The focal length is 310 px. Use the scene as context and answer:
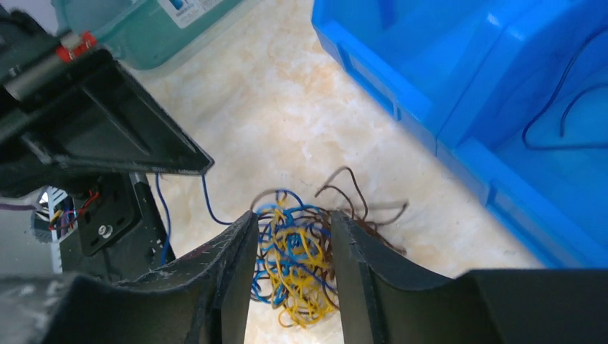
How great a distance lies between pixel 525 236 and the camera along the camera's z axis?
6.91 inches

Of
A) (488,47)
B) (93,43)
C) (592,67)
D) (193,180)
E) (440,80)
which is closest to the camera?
(488,47)

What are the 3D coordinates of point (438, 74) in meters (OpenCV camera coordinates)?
(0.114, -0.085, 0.263)

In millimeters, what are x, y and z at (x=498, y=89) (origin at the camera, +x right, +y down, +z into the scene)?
(95, -42, 150)

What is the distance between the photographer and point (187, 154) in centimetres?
19.2

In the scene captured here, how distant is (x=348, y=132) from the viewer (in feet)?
0.898

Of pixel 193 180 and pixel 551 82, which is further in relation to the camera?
pixel 193 180

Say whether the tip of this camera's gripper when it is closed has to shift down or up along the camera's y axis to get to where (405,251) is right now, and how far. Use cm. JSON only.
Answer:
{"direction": "down", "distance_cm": 3.5}

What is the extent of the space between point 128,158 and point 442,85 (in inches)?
9.44

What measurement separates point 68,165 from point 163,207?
15.6 centimetres

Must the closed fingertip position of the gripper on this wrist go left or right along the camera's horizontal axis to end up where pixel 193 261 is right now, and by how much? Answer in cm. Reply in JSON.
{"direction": "left", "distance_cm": 2.7}

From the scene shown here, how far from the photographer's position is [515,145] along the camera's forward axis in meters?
0.218

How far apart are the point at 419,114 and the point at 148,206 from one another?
0.919 feet

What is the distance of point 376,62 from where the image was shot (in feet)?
0.733

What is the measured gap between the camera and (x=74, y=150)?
0.568 ft

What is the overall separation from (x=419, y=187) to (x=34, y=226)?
0.439 meters

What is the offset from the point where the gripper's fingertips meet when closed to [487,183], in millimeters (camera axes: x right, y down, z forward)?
(104, -16, 18)

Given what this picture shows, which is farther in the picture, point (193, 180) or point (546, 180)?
point (193, 180)

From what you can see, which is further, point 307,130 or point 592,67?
point 307,130

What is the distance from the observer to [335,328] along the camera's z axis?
0.217m

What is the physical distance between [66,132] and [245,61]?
0.733 feet

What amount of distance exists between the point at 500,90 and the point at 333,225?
0.109 meters

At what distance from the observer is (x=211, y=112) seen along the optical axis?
0.347 m

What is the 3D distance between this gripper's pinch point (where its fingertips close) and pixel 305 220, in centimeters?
10.4

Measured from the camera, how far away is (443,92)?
0.173 meters

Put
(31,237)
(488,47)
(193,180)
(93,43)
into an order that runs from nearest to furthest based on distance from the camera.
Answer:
(488,47) < (93,43) < (193,180) < (31,237)

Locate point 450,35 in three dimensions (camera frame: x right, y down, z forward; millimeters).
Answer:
(130, -123, 273)
